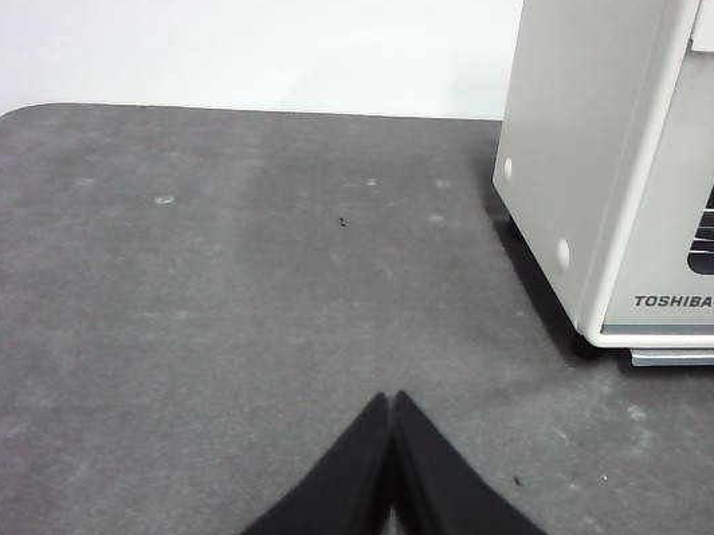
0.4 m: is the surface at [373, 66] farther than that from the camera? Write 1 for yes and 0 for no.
1

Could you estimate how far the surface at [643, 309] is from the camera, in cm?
30.4 cm

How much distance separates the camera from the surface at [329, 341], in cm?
35.2 cm

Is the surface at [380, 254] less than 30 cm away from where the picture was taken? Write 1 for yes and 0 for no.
0

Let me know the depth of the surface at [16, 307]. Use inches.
14.5 in

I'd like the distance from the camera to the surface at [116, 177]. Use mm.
537 mm

